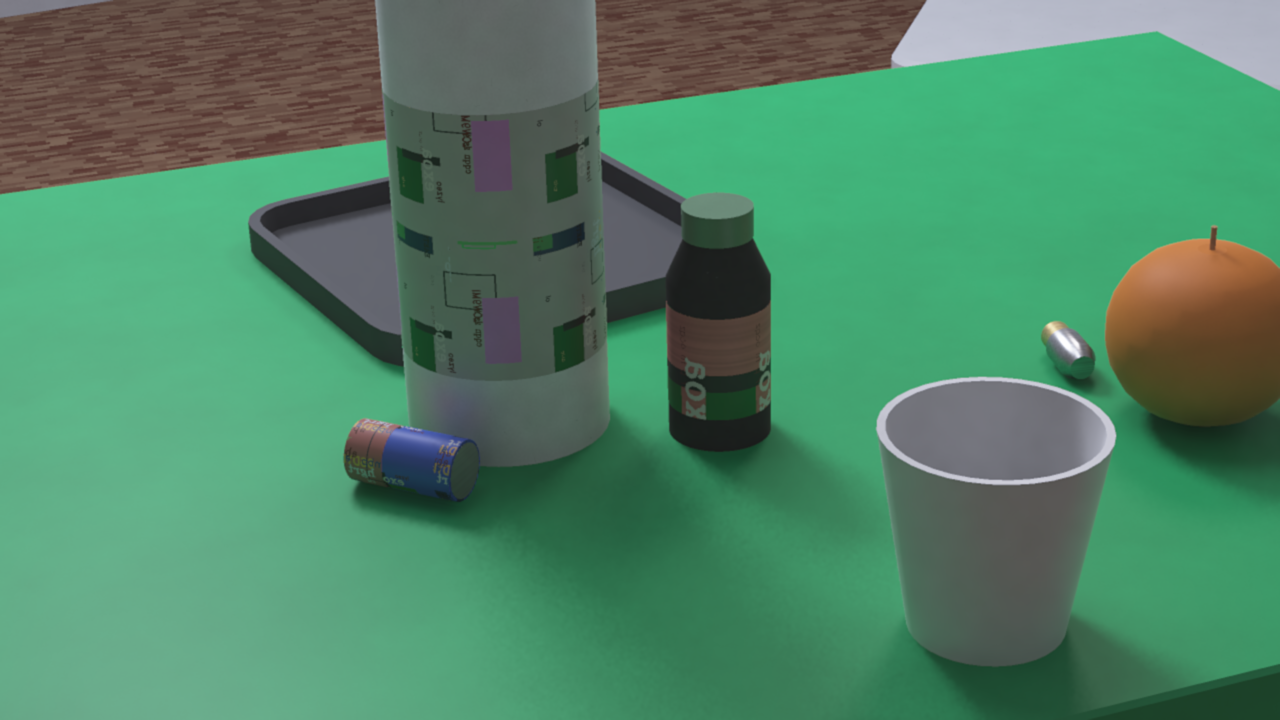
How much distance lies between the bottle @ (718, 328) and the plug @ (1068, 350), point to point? Around 174 mm.
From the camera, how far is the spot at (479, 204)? The depth is 868 mm.
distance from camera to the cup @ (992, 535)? Approximately 740 mm.
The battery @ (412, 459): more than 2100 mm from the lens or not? no
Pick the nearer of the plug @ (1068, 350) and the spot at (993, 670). The spot at (993, 670) is closer.
